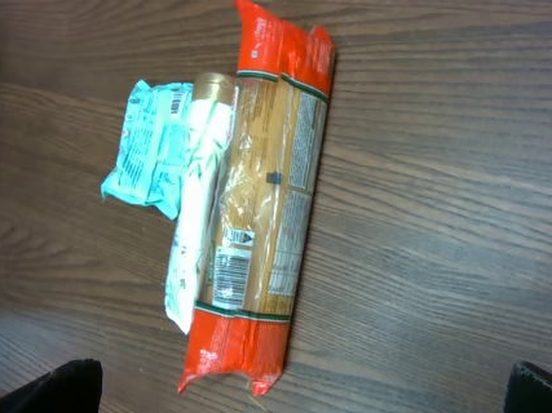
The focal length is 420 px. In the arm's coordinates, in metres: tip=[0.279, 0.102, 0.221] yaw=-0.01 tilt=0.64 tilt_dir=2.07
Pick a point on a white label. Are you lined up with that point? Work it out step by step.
White label: pixel (296, 204)
Spot straight below the gripper: (409, 313)
Gap right in the picture ≈ -0.083 m
Gap up in the picture ≈ 0.084 m
Picture right, in the arm's axes = (cos(yaw), sin(yaw)) = (cos(-0.01), sin(-0.01)) = (1.000, -0.010)
Picture up, in the arm's axes = (-sin(yaw), cos(yaw)) = (0.010, 1.000)
Move = gap right × picture right + gap up × picture up = -0.083 × (1.000, -0.010) + 0.084 × (0.010, 1.000) = (-0.082, 0.085) m
Goal = tip + move = (0.279, 0.102) + (-0.082, 0.085) = (0.197, 0.187) m
Length of the move = √((-0.082)² + 0.085²) = 0.118 m
Lined up (within 0.02 m)? 0.118 ≥ 0.02, so no
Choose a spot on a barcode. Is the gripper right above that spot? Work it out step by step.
Barcode: pixel (233, 258)
Spot straight below the gripper: (409, 313)
Gap right in the picture ≈ -0.120 m
Gap up in the picture ≈ 0.040 m
Picture right, in the arm's axes = (cos(yaw), sin(yaw)) = (cos(-0.01), sin(-0.01)) = (1.000, -0.010)
Picture up, in the arm's axes = (-sin(yaw), cos(yaw)) = (0.010, 1.000)
Move = gap right × picture right + gap up × picture up = -0.120 × (1.000, -0.010) + 0.040 × (0.010, 1.000) = (-0.120, 0.041) m
Goal = tip + move = (0.279, 0.102) + (-0.120, 0.041) = (0.159, 0.143) m
Length of the move = √((-0.120)² + 0.041²) = 0.127 m
Lined up (within 0.02 m)? 0.127 ≥ 0.02, so no
